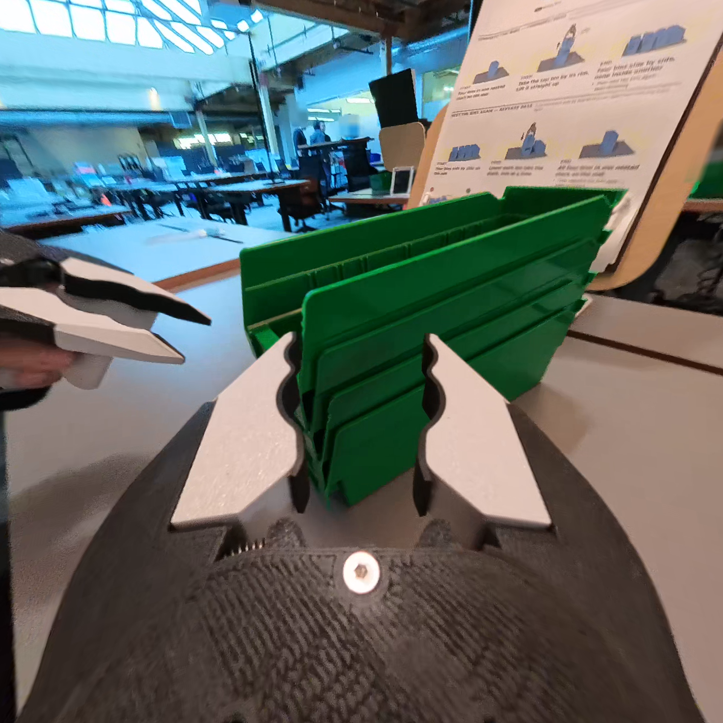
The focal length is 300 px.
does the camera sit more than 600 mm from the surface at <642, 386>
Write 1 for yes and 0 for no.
0
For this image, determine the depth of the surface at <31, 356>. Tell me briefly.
Somewhere near 194 mm.
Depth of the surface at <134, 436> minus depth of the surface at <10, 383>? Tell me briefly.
111 mm more distance.
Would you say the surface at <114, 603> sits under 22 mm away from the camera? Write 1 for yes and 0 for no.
0
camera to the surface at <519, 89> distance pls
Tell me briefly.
It's 399 mm away.
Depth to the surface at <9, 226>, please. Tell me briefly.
It's 2017 mm away.
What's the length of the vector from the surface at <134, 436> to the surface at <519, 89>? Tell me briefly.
Straight line: 632 mm.
